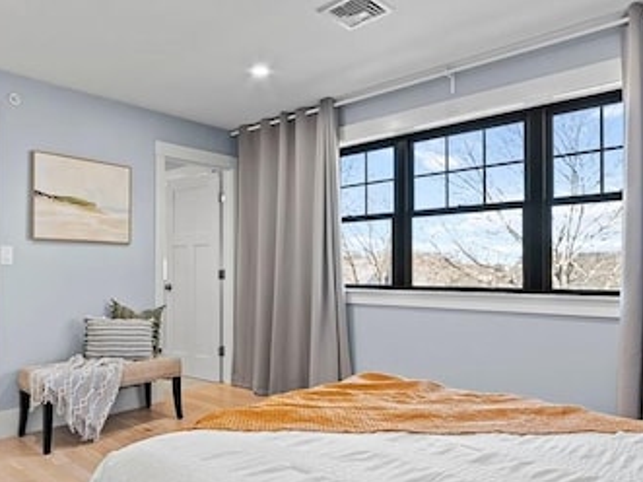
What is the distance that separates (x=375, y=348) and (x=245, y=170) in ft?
6.42

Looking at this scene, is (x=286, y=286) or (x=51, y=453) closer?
(x=51, y=453)

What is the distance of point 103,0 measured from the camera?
2.53 m

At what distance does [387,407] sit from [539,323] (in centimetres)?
179

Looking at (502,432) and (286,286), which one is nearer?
(502,432)

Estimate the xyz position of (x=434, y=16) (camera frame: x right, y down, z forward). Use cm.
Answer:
(55, -114, 294)

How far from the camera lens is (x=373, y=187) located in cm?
423

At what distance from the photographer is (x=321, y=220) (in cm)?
407

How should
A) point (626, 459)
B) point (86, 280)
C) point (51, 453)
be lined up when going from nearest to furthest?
point (626, 459) → point (51, 453) → point (86, 280)

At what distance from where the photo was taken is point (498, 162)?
3.65m

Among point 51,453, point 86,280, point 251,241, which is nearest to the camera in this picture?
point 51,453

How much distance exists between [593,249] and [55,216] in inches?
133

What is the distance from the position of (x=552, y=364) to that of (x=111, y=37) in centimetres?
311

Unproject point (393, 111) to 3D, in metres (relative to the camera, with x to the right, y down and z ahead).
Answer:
(0.47, -0.90, 3.95)

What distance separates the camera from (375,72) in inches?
145

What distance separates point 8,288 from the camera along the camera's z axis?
3.22 meters

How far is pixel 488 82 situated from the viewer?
353 centimetres

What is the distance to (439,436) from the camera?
5.02 feet

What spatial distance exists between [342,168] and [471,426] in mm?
2979

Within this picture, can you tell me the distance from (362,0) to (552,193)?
163 cm

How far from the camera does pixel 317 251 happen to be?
405cm

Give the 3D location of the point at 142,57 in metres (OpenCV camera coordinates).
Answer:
(-1.11, -1.11, 3.18)

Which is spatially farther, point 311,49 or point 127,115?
point 127,115
